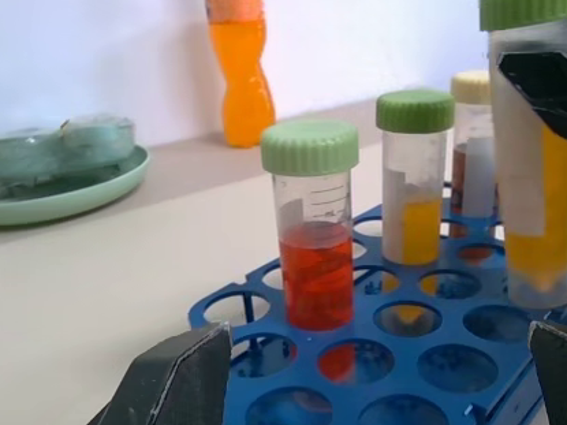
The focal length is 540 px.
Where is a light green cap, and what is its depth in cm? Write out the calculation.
Pixel: (410, 111)
Edges: (376, 112), (454, 112)
Size in pixels = 454 - 376 = 78 px
Physical size ≈ 3.3 cm
Distance = focal length · physical size / size in pixels = 540 · 3.3 / 78 = 22.8 cm
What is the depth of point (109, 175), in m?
0.497
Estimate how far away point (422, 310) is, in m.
0.227
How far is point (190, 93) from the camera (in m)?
0.656
